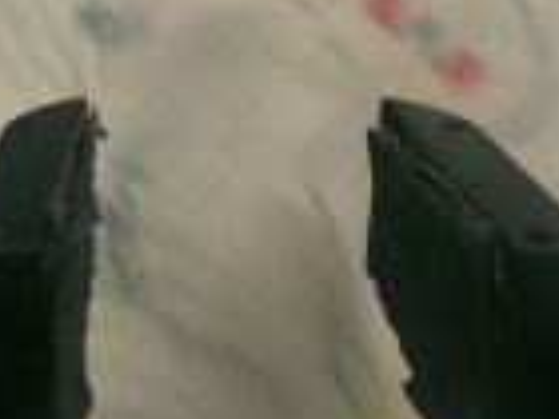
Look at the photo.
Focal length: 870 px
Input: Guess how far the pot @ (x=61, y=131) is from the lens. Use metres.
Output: I can't see the pot here.
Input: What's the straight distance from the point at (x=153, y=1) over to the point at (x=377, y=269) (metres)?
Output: ~0.136 m
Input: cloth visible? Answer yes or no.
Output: yes
